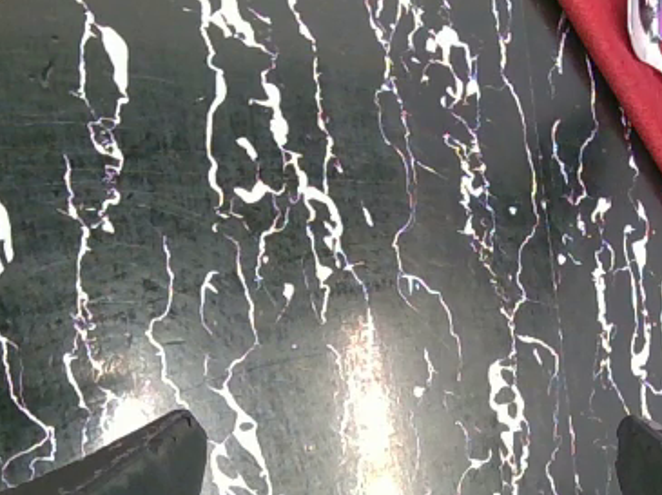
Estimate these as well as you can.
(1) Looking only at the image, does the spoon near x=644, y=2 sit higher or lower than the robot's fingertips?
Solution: The spoon near x=644, y=2 is higher in the image.
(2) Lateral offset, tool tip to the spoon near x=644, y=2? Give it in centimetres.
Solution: Roughly 15.0 cm right.
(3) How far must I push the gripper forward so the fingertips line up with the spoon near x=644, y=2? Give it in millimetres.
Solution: 403 mm forward.
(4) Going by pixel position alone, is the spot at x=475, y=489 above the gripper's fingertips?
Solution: No.
